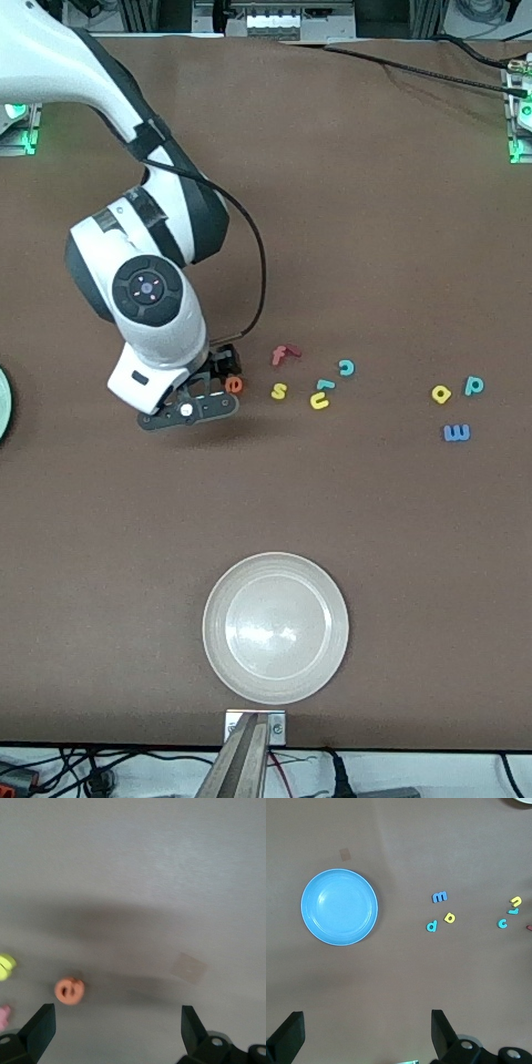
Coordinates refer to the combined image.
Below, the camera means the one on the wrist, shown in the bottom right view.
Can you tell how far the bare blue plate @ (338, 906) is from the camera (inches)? 22.4 inches
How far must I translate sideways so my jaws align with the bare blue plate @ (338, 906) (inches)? 4.2 inches to the left
